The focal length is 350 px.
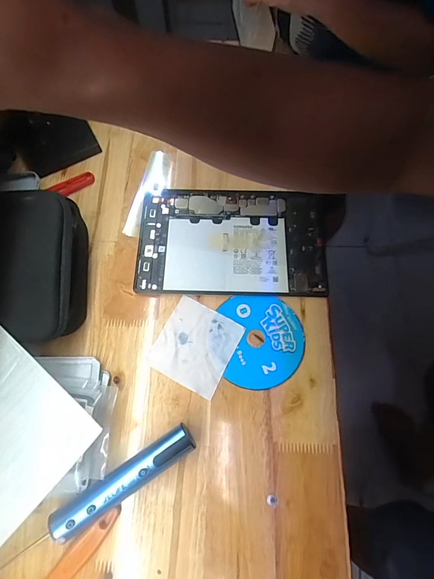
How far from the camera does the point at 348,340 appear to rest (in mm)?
1137

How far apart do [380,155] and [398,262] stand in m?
1.019

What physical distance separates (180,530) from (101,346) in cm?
21.3

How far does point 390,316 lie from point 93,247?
39.63 inches

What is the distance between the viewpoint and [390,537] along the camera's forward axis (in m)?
0.583

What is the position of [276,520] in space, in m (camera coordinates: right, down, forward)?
(0.060, 0.235, 0.370)

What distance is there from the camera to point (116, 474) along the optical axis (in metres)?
0.365

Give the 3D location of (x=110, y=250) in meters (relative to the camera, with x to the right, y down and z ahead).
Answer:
(-0.144, -0.054, 0.473)

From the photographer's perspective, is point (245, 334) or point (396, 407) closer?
point (245, 334)

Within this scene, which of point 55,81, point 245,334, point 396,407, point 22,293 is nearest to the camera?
point 55,81

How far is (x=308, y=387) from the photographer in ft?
1.349

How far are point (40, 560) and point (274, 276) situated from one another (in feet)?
1.279

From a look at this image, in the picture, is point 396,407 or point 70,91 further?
point 396,407

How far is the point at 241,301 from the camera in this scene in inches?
17.54

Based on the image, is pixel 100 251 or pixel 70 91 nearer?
pixel 70 91

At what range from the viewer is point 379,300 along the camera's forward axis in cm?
115.6

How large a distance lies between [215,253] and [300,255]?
4.39 inches

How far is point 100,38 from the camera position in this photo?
0.440 ft

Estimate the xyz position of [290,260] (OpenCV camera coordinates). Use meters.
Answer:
(0.097, -0.038, 0.460)

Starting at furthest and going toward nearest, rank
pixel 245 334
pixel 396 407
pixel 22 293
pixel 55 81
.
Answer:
1. pixel 396 407
2. pixel 245 334
3. pixel 22 293
4. pixel 55 81

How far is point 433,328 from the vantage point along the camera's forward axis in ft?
3.635

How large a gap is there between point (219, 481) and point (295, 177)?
1.047 feet

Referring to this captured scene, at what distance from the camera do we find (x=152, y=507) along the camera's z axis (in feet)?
1.240
